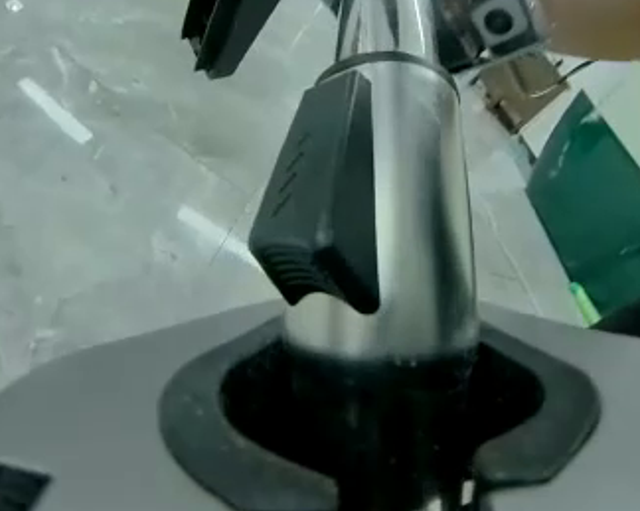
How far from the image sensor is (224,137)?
1.371 ft

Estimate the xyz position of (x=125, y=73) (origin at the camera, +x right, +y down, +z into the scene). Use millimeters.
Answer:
(-295, -233, 349)

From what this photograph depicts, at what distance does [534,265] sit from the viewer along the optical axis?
0.905 m

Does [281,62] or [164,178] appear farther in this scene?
[281,62]

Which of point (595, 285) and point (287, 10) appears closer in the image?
point (287, 10)

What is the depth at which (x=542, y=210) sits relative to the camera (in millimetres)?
1255

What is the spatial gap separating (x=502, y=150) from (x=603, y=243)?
0.940 m

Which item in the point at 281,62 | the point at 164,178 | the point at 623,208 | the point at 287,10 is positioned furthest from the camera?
the point at 623,208

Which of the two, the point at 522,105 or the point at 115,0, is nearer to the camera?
the point at 115,0

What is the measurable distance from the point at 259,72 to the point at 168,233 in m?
0.408

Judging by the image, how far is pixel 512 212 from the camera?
1059mm

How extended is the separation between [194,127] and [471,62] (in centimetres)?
37.8

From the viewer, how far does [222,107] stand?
438 mm

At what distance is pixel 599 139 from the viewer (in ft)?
3.163

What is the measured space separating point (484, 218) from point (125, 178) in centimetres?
90.5

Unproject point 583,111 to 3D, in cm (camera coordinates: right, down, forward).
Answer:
(133.6, -63.2, 103.1)

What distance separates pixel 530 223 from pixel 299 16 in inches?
50.35

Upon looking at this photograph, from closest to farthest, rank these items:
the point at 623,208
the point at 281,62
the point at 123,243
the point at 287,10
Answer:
the point at 123,243 → the point at 281,62 → the point at 287,10 → the point at 623,208

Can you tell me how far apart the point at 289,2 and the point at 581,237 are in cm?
157.0

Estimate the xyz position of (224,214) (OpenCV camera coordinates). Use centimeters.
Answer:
(-11.9, -4.7, 37.3)

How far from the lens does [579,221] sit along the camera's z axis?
106.4 centimetres

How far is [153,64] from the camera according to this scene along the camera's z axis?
0.384 metres

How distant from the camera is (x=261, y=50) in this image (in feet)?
1.890
